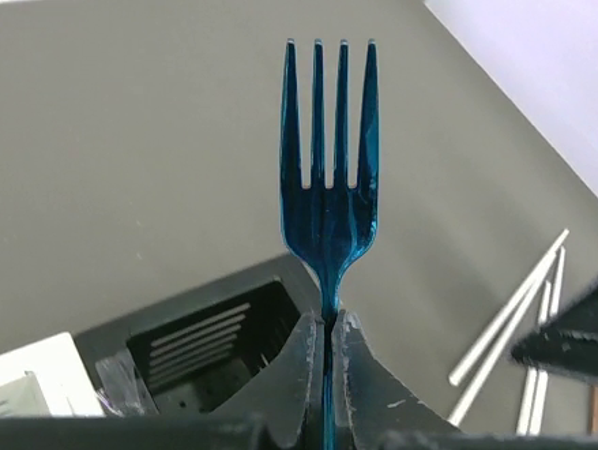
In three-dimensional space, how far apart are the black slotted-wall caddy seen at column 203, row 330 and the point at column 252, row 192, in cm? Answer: 20.1 cm
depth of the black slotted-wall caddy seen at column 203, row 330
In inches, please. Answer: 10.2 in
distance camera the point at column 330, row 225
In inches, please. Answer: 5.2 in
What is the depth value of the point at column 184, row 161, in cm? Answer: 44.3 cm
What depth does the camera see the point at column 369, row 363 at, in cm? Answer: 10.1 cm
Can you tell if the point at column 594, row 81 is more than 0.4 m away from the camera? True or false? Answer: True
